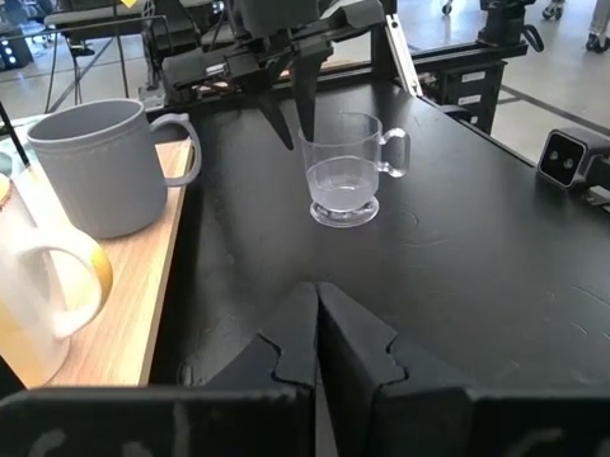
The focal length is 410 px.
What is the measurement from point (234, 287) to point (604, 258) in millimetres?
284

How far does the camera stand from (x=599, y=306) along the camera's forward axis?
28.6cm

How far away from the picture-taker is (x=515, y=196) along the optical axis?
0.401 m

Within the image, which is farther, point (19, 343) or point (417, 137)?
point (417, 137)

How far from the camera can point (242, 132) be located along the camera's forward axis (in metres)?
0.589

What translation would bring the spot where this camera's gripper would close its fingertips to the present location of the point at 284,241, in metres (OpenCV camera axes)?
(-0.023, -0.008, 0.262)

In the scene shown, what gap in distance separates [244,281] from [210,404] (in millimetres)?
303

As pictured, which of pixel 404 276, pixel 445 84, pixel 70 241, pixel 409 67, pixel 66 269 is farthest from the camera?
pixel 445 84

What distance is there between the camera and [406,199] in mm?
414

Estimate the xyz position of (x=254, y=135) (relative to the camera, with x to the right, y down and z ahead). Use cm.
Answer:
(-7.1, -13.1, 57.6)

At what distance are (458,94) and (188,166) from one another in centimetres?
57.9

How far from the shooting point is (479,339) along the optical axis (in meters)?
0.271

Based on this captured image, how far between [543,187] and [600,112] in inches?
102.99

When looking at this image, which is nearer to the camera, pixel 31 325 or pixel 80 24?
pixel 31 325

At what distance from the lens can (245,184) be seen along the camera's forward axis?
0.465 m

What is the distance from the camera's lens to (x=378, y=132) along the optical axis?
1.124ft

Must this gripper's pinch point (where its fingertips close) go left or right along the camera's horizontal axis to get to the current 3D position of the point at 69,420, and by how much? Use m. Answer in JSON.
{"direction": "left", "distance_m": 0.024}

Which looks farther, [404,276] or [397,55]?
[397,55]

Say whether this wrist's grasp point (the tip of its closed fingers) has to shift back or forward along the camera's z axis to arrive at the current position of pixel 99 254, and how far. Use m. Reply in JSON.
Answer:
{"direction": "forward", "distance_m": 0.087}

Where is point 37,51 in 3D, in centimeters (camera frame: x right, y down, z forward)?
(-296.5, -196.6, 435.6)

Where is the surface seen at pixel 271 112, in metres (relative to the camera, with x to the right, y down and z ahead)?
(-0.029, -0.098, 0.347)

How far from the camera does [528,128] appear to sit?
2371mm

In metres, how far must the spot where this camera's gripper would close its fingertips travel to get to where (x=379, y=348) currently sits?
0.041

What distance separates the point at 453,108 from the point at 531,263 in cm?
34.7

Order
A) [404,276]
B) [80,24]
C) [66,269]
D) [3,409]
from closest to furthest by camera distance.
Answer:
[3,409] < [66,269] < [404,276] < [80,24]

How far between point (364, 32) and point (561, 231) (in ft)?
0.768

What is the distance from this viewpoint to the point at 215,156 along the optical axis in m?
0.533
